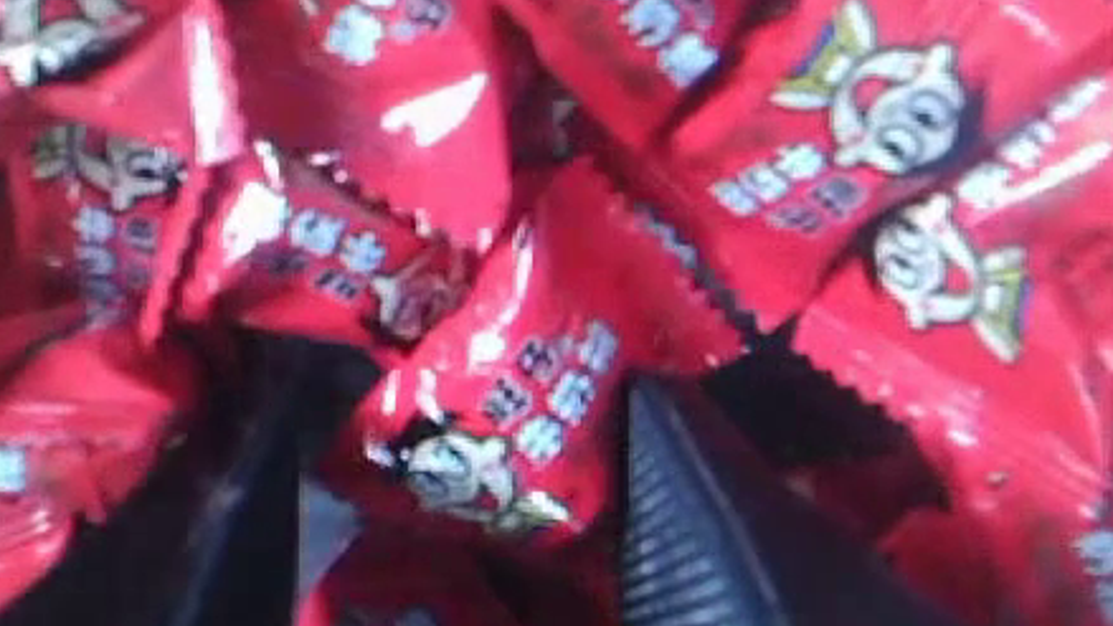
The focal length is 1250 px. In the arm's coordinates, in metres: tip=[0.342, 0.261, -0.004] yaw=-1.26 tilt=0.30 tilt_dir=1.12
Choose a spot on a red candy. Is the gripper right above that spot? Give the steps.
Red candy: pixel (936, 29)
Where the gripper would land: (462, 467)
Error right in the picture ≈ 0.038 m
Error up in the picture ≈ 0.043 m
Picture right, in the arm's axes = (cos(yaw), sin(yaw)) = (cos(-1.26), sin(-1.26)) = (0.306, -0.952)
Picture up, in the arm's axes = (-sin(yaw), cos(yaw)) = (0.952, 0.306)
Move = error right * picture right + error up * picture up = 0.038 * (0.306, -0.952) + 0.043 * (0.952, 0.306) = (0.053, -0.023) m
Goal = tip + move = (0.342, 0.261) + (0.053, -0.023) = (0.395, 0.238) m
Distance to move = sqrt(0.053^2 + (-0.023)^2) = 0.058 m
Lined up (within 0.02 m)? 0.058 >= 0.02, so no
